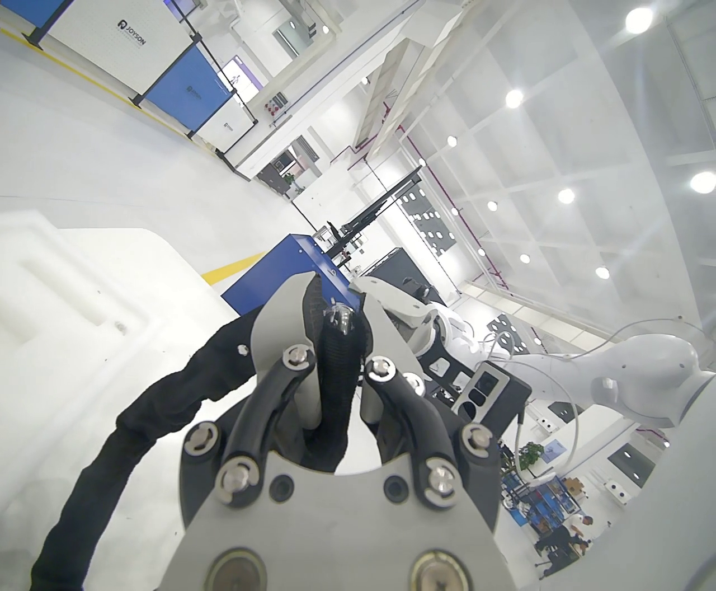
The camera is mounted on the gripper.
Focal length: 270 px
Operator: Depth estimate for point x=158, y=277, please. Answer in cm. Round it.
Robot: 48 centimeters.
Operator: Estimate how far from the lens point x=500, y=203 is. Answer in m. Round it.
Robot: 6.03 meters.
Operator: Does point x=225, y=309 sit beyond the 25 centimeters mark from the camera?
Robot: Yes.
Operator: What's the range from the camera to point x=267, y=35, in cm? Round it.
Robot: 489 centimeters.
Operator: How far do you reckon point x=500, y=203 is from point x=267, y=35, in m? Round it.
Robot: 5.98 meters.
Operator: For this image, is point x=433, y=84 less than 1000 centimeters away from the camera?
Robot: Yes.
